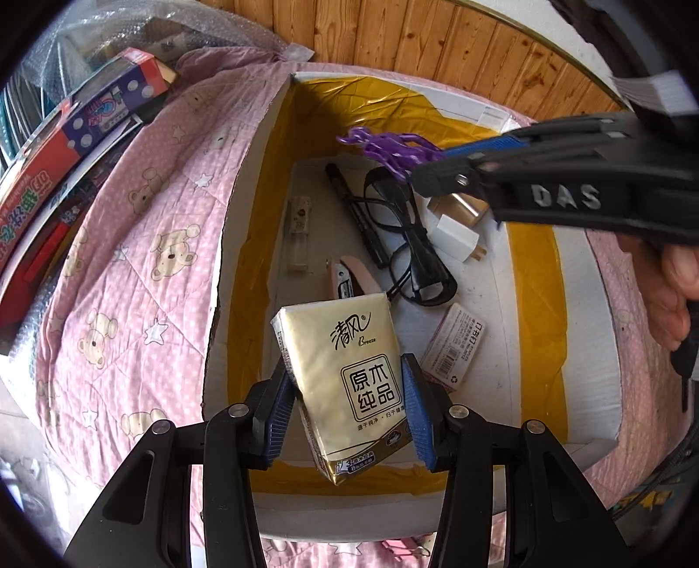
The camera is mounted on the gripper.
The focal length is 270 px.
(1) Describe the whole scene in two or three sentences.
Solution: An open white box lined with yellow-brown tape sits on a pink quilted cloth printed with bears and stars, holding glasses, a pen, a white plug and other small items. A black gripper with blue pads holds a gold pack with Chinese writing, while a second black gripper marked DAS reaches in from the right with a purple object. Colourful boxes and bubble wrap lie on the left, and wooden panelling is at the top.
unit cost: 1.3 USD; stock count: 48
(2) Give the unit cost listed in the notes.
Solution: 1.3 USD
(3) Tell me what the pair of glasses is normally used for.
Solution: Glasses are worn over the eyes, usually to help a person see more clearly.
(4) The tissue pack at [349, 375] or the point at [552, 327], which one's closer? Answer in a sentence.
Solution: From the camera's viewpoint, the closer of the point at [552, 327] and the tissue pack at [349, 375] is the tissue pack at [349, 375].
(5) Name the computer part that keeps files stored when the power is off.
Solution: The storage drive, such as an SSD.
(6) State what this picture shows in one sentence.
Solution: Two black grippers are handling a gold pack and a purple object over a taped box of small everyday items.
